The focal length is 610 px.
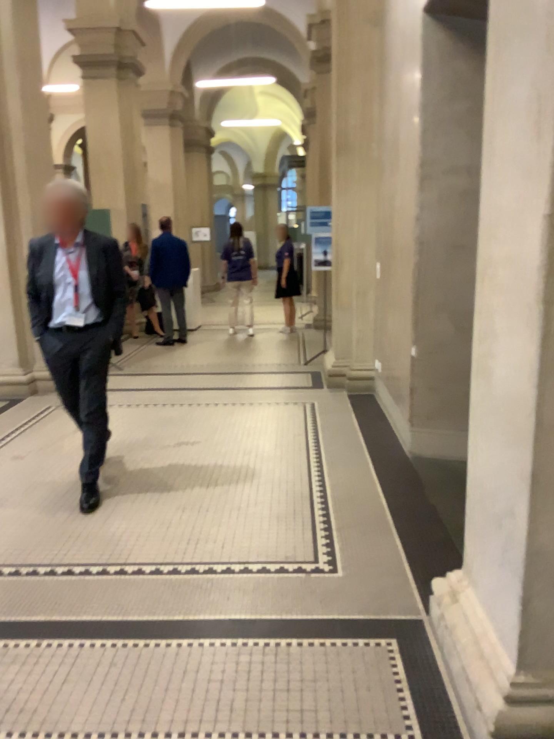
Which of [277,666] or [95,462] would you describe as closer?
[277,666]

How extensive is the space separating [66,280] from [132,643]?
196 centimetres

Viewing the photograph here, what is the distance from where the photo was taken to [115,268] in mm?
3432

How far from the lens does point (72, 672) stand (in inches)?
81.5

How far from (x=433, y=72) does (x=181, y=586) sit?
3.12 meters

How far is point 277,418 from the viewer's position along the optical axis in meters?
4.90

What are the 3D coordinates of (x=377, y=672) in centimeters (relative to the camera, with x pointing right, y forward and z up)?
(34, 204, -104)

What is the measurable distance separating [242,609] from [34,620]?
2.64ft

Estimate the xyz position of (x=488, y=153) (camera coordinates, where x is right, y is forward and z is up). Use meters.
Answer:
(0.57, 1.64, 0.56)

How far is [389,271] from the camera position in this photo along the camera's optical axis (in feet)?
13.2

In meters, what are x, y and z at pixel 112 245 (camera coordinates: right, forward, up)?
(-0.92, 3.43, 0.65)

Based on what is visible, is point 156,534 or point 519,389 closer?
point 519,389

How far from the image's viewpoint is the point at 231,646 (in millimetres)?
2186

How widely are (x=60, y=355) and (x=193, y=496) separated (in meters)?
1.09

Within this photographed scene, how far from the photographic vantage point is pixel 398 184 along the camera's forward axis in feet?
12.5

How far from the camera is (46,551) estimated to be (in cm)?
290

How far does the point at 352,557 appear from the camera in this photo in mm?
2785

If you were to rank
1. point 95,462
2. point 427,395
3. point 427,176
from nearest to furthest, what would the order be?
point 95,462
point 427,176
point 427,395

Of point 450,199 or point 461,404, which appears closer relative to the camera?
point 450,199

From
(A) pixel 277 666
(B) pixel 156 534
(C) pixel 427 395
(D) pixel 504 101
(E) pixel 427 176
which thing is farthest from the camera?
(C) pixel 427 395

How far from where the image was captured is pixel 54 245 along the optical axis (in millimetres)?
3291

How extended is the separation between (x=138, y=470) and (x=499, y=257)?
2.83 metres

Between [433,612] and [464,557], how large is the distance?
0.38 metres
